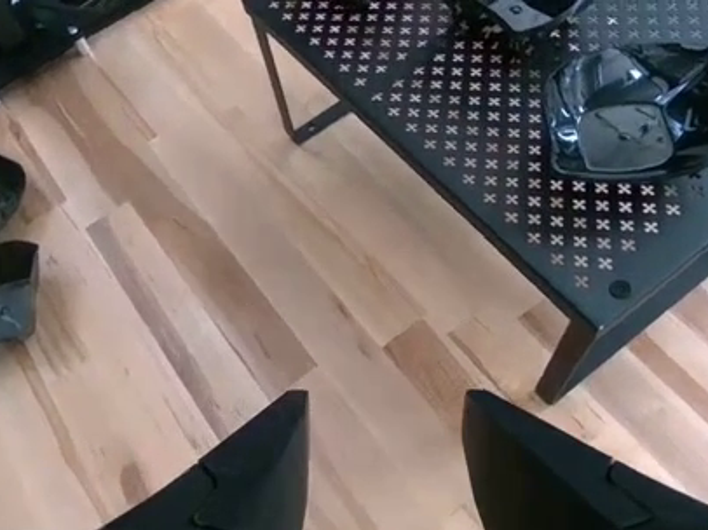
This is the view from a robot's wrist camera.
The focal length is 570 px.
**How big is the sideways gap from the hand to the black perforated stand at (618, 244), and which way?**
13 centimetres right

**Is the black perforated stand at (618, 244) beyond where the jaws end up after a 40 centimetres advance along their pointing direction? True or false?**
false

